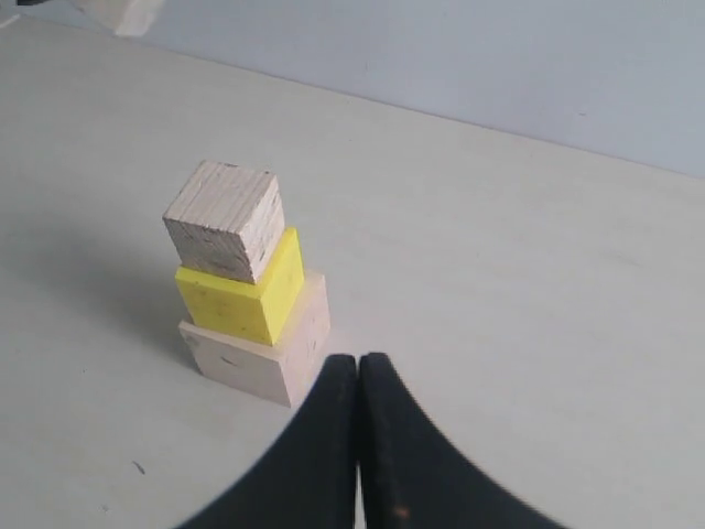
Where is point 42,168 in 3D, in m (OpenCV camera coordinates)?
(-0.355, -0.084, 0.630)

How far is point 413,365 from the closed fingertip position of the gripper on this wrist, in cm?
34.0

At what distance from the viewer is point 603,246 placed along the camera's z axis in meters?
0.52

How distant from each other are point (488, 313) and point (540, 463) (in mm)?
129

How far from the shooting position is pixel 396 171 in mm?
604

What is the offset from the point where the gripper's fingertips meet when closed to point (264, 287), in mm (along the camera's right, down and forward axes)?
(-55, -6, 215)

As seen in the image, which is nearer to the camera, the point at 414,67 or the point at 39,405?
the point at 39,405

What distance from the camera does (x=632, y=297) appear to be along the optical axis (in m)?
0.48

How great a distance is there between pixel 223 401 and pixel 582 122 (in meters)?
0.46

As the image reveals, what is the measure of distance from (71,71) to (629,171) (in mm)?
726

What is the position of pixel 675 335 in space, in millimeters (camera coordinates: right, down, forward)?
(271, 78, 458)

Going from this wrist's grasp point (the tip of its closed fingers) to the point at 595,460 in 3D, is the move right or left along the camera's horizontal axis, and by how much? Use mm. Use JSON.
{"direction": "right", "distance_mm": 174}

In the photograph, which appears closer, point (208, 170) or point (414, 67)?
point (208, 170)

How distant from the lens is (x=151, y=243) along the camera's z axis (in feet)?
1.80

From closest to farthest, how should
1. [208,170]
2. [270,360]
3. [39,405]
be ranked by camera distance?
[208,170], [270,360], [39,405]

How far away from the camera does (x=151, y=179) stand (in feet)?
2.00

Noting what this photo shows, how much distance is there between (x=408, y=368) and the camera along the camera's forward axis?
44.7 centimetres

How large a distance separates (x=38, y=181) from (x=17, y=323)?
0.19 metres

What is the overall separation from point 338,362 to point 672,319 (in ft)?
1.49

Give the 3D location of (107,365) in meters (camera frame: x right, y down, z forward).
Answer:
(-0.205, 0.104, 0.460)

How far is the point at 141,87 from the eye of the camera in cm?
72.7

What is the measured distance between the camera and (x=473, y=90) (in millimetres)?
616

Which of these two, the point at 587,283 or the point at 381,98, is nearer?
the point at 587,283

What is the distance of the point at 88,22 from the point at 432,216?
0.61m

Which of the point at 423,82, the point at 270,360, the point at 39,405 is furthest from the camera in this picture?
the point at 423,82

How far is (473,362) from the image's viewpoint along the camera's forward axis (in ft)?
1.47

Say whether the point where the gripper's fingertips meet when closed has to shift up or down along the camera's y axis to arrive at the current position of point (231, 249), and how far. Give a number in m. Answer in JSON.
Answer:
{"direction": "up", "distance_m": 0.029}
